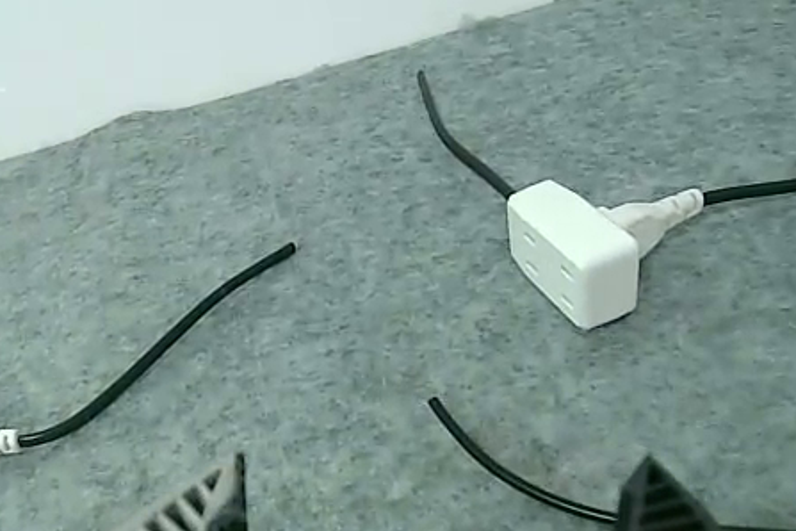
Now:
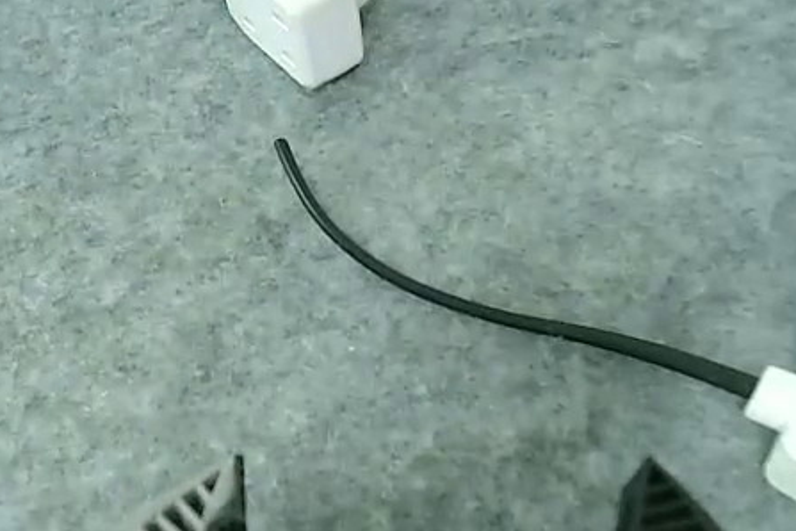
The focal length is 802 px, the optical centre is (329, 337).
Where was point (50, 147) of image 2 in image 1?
[347, 351]
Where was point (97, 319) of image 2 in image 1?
[379, 510]
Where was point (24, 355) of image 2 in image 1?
out of view
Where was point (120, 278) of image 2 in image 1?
[402, 477]
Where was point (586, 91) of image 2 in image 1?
out of view
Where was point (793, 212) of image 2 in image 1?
out of view
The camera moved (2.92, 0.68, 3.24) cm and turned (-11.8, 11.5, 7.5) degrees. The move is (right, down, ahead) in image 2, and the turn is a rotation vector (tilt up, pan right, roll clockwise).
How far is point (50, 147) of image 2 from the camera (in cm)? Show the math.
In image 1: (347, 351)
Lens distortion: small
With the camera's turn undone = (347, 351) rotated by (11.8, -11.5, -7.5) degrees = (174, 191)
Shift in x = 174 - 50 = 124 px
Pixels from centre = 174 - 329 = -155 px
Depth = (focal length · move right - pixels from centre · move ahead) / shift = (802 · 2.92 - (-155) · 3.24) / 124 = (2341.84 - (-502.2)) / 124 = 2844.04 / 124 = 22.9 cm
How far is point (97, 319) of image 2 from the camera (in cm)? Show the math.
In image 1: (379, 510)
Lens distortion: small
With the camera's turn undone = (379, 510) rotated by (11.8, -11.5, -7.5) degrees = (229, 345)
Shift in x = 229 - 97 = 132 px
Pixels from centre = 229 - 329 = -100 px
Depth = (focal length · move right - pixels from centre · move ahead) / shift = (802 · 2.92 - (-100) · 3.24) / 132 = (2341.84 - (-324)) / 132 = 2665.84 / 132 = 20.2 cm
